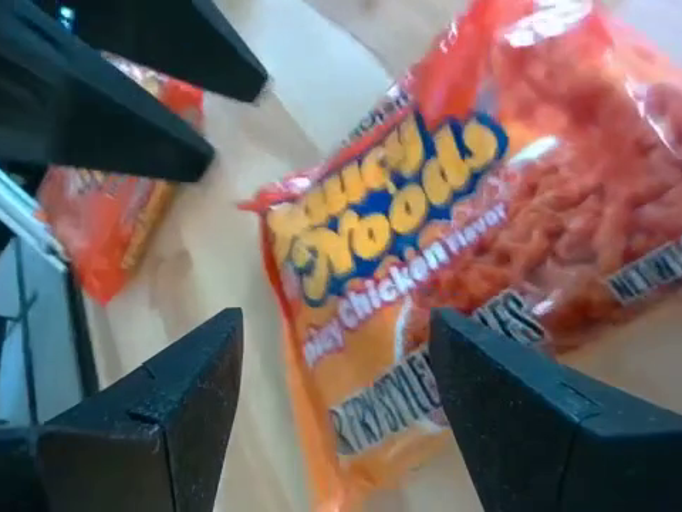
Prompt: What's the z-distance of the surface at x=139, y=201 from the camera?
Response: 245 millimeters.

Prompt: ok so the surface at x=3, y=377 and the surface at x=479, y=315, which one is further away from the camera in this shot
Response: The surface at x=3, y=377.

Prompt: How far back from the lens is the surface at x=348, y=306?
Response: 136 millimeters.

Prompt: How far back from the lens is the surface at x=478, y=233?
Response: 118 millimeters.

